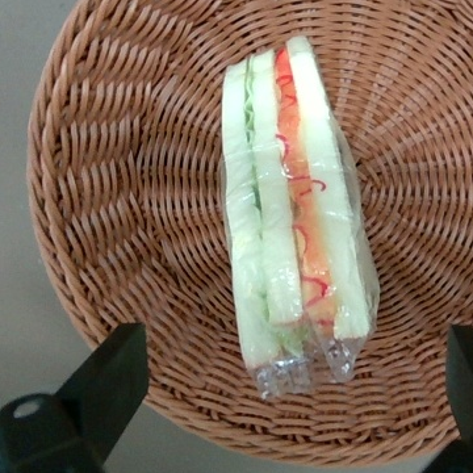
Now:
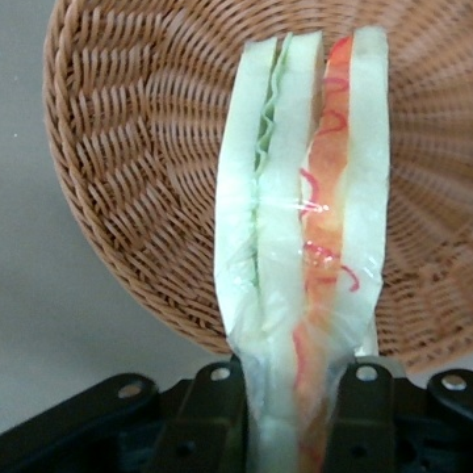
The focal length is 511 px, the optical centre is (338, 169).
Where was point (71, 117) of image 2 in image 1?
[59, 198]
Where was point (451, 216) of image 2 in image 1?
[469, 265]
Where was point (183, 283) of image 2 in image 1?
[188, 370]
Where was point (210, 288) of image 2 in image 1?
[219, 372]
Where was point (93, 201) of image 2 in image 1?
[86, 288]
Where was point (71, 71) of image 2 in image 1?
[59, 148]
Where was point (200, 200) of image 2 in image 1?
[200, 276]
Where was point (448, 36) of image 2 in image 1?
[449, 81]
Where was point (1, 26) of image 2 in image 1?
out of view
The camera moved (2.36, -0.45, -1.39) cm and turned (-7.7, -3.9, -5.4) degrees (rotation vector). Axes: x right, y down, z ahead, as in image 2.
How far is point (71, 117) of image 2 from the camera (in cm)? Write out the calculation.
Same point in image 1: (59, 198)
Lens distortion: small
Corrected for the turn = (59, 198) rotated by (7.7, 3.9, 5.4) degrees = (103, 105)
Disparity in x = 103 - 71 = 32 px
Pixels from centre = 103 - 338 = -235 px
Depth = (focal length * move right - pixels from centre * move ahead) / disparity = (511 * 2.36 - (-235) * (-1.39)) / 32 = (1205.96 - 326.65) / 32 = 879.31 / 32 = 27.5 cm
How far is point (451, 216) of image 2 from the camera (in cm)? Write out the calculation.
Same point in image 1: (469, 265)
Lens distortion: small
Corrected for the turn = (469, 265) rotated by (7.7, 3.9, 5.4) degrees = (498, 210)
Disparity in x = 498 - 451 = 47 px
Pixels from centre = 498 - 338 = 160 px
Depth = (focal length * move right - pixels from centre * move ahead) / disparity = (511 * 2.36 - 160 * (-1.39)) / 47 = (1205.96 - (-222.4)) / 47 = 1428.36 / 47 = 30.4 cm
